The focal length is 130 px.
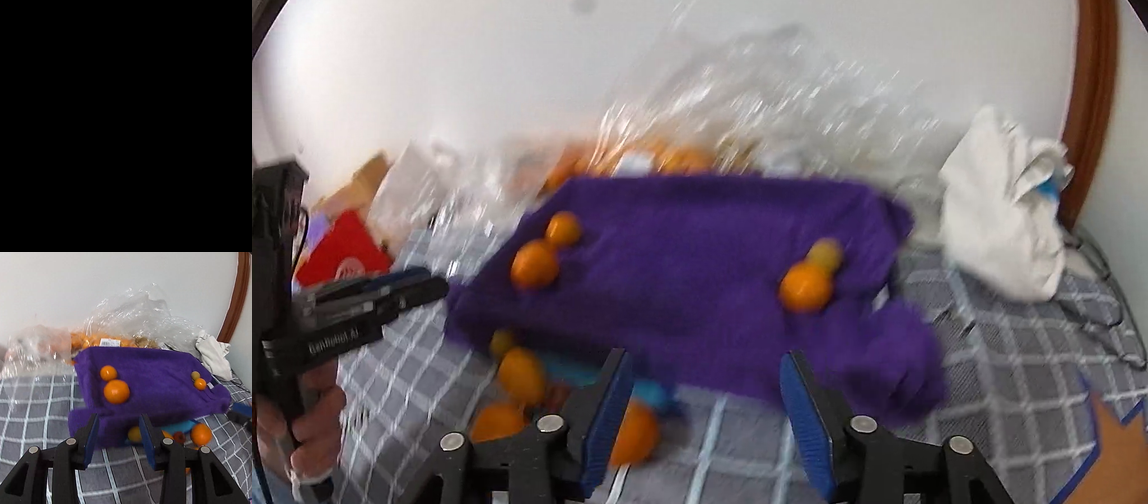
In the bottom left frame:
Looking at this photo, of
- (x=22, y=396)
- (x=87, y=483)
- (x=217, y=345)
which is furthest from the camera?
(x=217, y=345)

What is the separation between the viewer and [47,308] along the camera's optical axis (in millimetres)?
308

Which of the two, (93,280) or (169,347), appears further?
(169,347)

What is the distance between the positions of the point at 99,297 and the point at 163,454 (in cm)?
41.7

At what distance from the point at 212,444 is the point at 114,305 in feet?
1.46

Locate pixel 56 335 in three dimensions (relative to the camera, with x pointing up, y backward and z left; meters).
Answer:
(0.115, -0.294, 0.180)

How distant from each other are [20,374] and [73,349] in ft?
0.59

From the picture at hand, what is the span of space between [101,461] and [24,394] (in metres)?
0.18

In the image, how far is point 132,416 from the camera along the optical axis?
0.554ft

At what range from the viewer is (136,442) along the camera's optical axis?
16.7cm

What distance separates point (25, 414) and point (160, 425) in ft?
0.75

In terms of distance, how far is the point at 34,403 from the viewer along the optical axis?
185 millimetres

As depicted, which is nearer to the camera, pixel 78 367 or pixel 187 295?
pixel 78 367

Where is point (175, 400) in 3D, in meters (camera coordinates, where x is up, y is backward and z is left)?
(-0.047, -0.254, -0.105)

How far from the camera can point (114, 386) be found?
0.682ft

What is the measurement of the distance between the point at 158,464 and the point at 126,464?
4.21 inches

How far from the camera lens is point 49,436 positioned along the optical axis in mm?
149

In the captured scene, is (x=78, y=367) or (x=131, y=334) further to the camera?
(x=131, y=334)

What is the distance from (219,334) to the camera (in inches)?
22.52

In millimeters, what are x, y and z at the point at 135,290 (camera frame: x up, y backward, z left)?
(286, -352, -34)

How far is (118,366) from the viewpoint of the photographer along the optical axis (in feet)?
1.02

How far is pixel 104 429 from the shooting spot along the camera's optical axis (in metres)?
0.15

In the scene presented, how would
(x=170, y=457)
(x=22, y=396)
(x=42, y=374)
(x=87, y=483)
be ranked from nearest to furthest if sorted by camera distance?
(x=170, y=457), (x=87, y=483), (x=22, y=396), (x=42, y=374)
